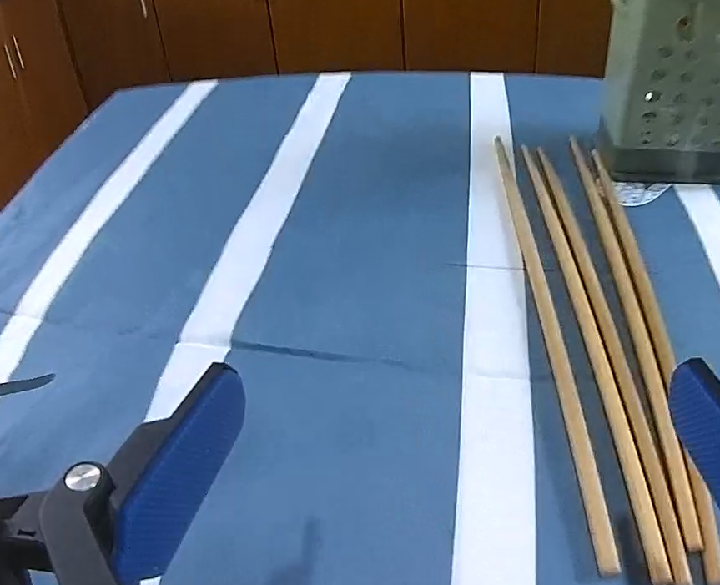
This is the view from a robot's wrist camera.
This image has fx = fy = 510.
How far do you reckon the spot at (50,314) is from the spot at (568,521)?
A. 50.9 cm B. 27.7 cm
B
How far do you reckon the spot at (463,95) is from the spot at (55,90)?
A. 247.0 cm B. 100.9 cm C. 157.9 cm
C
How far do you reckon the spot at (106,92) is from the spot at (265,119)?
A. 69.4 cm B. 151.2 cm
B
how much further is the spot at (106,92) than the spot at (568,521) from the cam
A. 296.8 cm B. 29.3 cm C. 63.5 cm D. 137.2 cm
D
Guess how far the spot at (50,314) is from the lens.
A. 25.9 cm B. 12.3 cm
A
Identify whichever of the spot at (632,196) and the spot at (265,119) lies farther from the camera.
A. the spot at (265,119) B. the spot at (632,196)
A
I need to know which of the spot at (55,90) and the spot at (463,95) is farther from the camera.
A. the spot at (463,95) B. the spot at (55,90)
B
